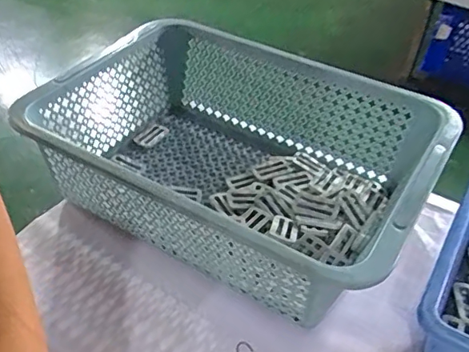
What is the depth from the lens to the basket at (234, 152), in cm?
56.5
